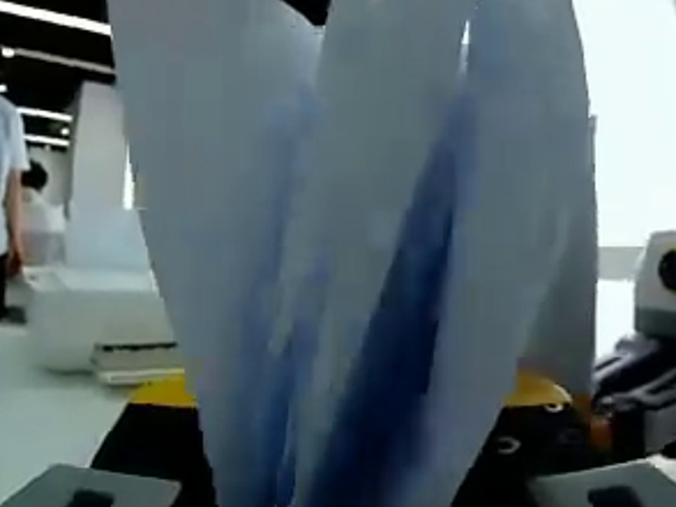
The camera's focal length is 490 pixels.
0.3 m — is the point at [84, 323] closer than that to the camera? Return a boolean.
false
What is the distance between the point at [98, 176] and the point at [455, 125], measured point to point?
About 5.968 m.
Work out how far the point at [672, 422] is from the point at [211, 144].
They're about 0.225 m apart.
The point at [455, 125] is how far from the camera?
Maybe 0.070 m.
